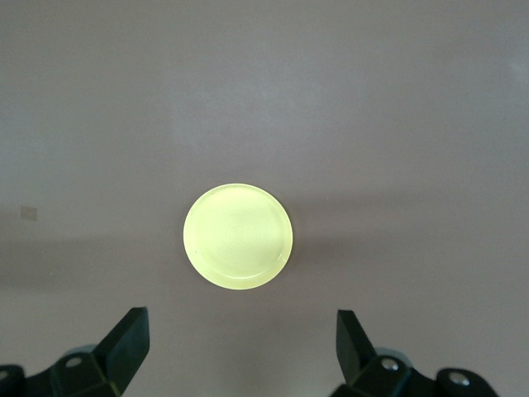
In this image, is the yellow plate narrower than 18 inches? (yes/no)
yes
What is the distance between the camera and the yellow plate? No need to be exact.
22 inches
